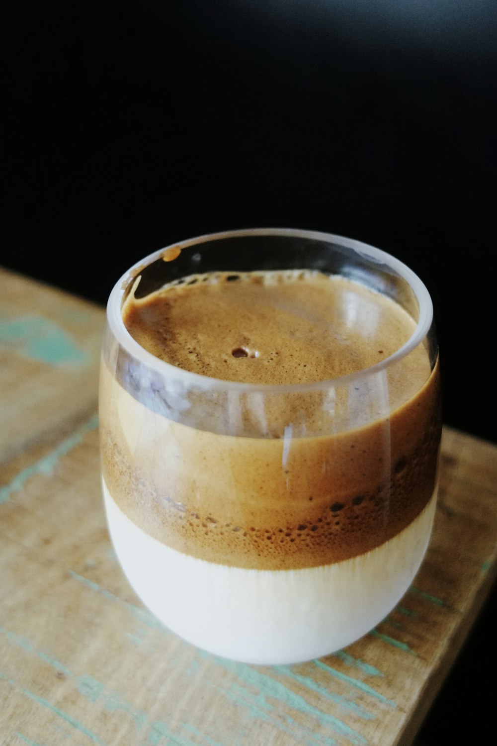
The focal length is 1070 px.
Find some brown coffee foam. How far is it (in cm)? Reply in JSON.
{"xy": [273, 480], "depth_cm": 23.3}
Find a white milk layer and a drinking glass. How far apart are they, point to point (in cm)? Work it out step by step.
White milk layer: at (269, 595), depth: about 24.7 cm
Drinking glass: at (273, 464), depth: about 23.2 cm
Gap across the image: about 3.1 cm
Depth gap = 24.7 - 23.2 = 1.5 cm
Straight-line distance = sqrt(gap across the image^2 + depth gap^2) = sqrt(3.1^2 + 1.5^2) = 3.4 cm
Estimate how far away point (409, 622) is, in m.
0.293
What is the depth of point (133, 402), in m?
0.244
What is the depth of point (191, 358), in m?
0.259
